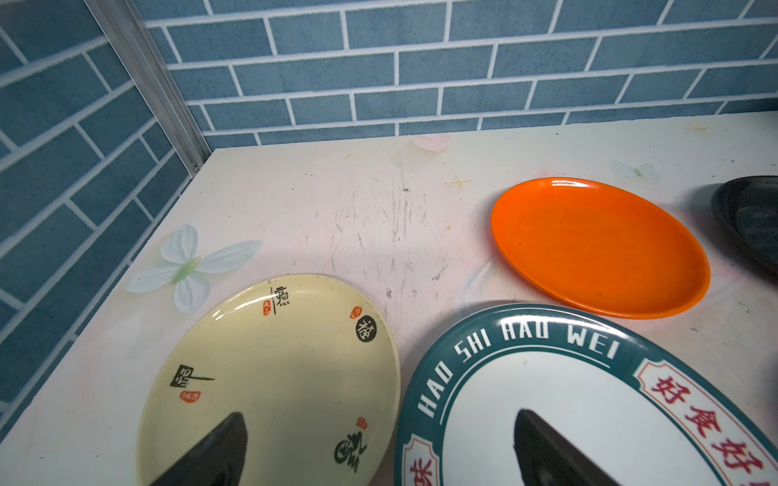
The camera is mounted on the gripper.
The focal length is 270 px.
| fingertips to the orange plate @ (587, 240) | 0.245 m |
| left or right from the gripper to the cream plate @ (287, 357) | Left |
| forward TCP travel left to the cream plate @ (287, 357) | 0.081 m |
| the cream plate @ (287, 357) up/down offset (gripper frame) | 0.056 m down |
